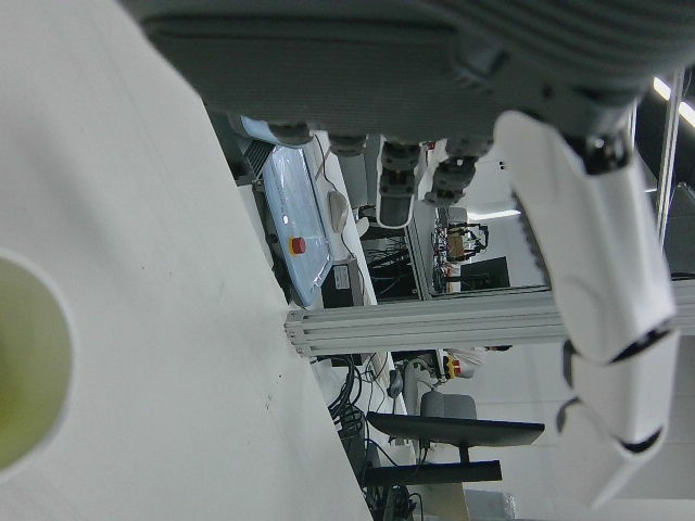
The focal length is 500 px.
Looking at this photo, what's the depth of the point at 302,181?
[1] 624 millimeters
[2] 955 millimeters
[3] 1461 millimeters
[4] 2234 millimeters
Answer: 2
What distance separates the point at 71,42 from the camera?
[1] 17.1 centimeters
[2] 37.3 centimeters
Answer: 2
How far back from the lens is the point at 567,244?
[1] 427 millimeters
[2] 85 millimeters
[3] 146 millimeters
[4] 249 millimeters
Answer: 2
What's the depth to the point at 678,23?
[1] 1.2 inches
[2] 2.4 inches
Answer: 2
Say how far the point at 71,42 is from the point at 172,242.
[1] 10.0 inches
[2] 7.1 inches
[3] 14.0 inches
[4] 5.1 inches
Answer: 2
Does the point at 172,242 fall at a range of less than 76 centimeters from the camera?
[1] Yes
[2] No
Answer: 1
